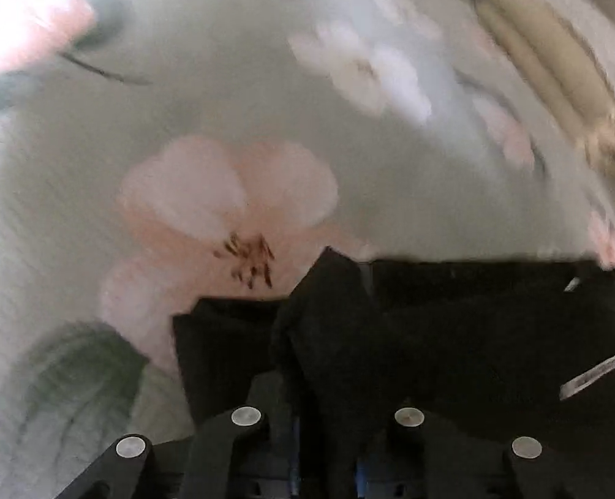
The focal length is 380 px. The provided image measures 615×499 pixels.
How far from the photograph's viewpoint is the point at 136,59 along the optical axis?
27.8 cm

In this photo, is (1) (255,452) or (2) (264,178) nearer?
(1) (255,452)

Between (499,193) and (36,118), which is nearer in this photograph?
(36,118)

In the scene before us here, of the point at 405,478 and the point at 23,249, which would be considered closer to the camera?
the point at 405,478

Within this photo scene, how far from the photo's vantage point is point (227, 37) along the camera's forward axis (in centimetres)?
34.6

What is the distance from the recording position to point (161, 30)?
12.17 inches

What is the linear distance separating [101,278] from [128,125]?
12.1 cm

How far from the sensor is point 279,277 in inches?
9.47

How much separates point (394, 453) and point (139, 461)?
57 mm

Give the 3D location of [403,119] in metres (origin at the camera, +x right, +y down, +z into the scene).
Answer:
(0.109, -0.150, 0.405)

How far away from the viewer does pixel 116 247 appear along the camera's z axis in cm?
20.2

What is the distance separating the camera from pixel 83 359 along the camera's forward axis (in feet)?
0.544

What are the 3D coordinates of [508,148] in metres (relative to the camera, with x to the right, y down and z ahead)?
(0.313, -0.158, 0.513)

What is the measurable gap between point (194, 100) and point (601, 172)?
104.9 cm

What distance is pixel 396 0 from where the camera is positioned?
0.657 metres

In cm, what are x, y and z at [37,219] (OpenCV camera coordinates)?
(-16.5, -1.7, 18.5)

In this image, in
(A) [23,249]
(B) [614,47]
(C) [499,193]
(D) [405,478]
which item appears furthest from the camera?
(B) [614,47]

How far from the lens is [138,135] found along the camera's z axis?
0.803 ft

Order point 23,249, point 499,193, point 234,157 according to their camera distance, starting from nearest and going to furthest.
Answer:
point 23,249 → point 234,157 → point 499,193

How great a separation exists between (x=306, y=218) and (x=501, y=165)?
13.69 inches

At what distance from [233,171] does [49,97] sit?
0.539 feet

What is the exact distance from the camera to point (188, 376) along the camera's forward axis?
16.9 cm

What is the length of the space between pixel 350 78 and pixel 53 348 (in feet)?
1.277
